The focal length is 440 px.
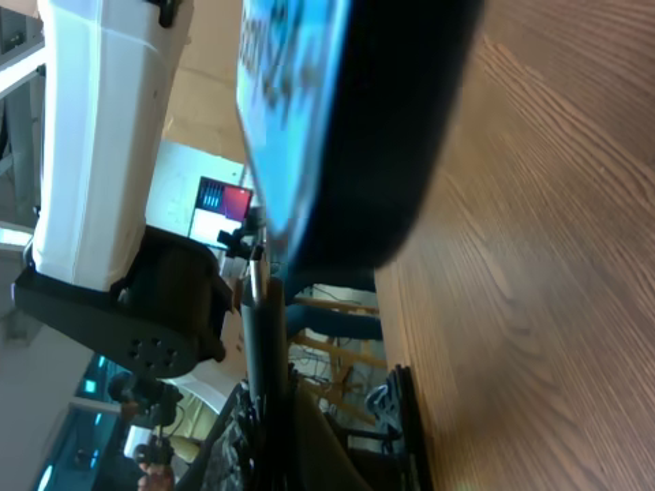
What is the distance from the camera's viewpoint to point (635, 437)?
1.014 ft

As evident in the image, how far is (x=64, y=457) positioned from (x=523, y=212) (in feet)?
18.338

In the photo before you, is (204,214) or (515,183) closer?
(515,183)

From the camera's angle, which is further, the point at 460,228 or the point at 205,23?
the point at 205,23

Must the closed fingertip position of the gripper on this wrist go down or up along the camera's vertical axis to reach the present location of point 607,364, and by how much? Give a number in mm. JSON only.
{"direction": "down", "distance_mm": 52}

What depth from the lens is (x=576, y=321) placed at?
0.376 meters

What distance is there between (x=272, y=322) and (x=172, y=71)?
17.9 centimetres

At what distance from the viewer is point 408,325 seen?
2.134 feet

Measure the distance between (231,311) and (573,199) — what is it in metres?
0.316

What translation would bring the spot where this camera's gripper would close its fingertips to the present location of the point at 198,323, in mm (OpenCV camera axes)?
(-80, 20, 206)

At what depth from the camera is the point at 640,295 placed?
33.1cm

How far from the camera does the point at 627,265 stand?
1.139 feet

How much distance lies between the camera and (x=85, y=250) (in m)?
0.247

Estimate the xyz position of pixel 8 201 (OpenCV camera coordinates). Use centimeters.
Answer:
(-352.2, -49.2, 454.6)

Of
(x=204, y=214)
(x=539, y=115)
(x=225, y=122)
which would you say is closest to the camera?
(x=539, y=115)

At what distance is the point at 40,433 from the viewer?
4462mm

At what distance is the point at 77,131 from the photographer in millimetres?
204

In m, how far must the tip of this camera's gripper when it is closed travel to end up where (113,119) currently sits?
0.171

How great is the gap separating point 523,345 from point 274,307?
39.9 centimetres

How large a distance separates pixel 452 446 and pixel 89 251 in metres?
0.418

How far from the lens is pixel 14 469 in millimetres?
4120

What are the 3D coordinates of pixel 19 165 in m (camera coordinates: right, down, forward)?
(-3.311, -0.862, 4.436)

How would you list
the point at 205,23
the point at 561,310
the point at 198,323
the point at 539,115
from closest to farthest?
the point at 198,323 < the point at 561,310 < the point at 539,115 < the point at 205,23

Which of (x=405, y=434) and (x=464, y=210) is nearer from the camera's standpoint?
(x=405, y=434)

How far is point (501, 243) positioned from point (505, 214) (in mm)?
32

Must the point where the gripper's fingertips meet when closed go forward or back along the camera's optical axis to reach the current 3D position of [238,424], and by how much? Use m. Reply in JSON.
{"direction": "back", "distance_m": 0.023}

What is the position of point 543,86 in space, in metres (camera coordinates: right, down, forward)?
(0.230, -0.171, 0.496)
